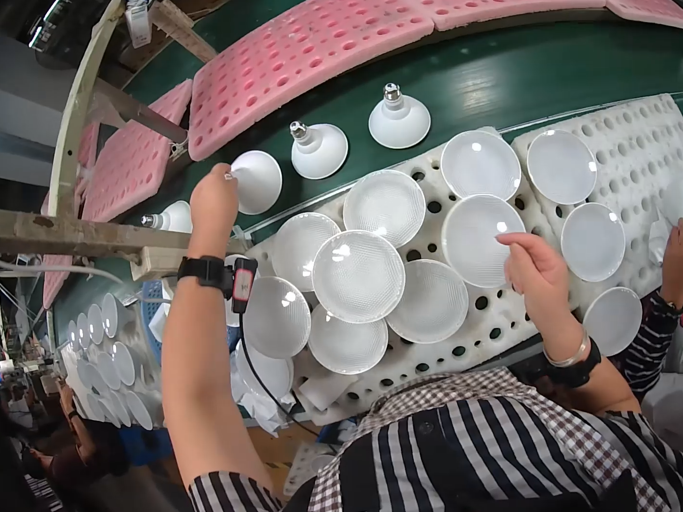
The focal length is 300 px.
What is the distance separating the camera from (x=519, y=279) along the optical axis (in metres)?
0.276

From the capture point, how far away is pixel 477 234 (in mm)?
354

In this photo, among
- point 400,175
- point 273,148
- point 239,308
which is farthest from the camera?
point 273,148

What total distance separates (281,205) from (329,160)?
137 mm

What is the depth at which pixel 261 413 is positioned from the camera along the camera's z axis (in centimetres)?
54.5

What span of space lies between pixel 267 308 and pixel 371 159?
324mm

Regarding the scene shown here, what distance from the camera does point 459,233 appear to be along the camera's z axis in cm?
34.9

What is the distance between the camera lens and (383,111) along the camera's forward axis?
47.2 cm

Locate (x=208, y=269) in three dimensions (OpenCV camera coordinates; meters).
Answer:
(-0.153, 0.015, 0.313)

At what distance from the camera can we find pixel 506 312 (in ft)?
1.415

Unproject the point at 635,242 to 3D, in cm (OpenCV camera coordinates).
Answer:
(54.8, -2.5, 34.8)

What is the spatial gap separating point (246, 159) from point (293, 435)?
4.894ft

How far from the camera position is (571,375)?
0.851 feet

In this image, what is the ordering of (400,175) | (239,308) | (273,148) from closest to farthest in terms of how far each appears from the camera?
1. (239,308)
2. (400,175)
3. (273,148)

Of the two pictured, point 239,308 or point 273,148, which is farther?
point 273,148

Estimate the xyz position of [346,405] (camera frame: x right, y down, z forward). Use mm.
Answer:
(1, 275, 497)

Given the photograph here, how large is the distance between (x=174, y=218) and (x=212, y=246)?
1.240 ft

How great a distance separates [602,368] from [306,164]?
0.567 metres

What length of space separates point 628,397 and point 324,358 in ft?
1.454

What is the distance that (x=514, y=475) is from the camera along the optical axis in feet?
0.453

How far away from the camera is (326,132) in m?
0.513
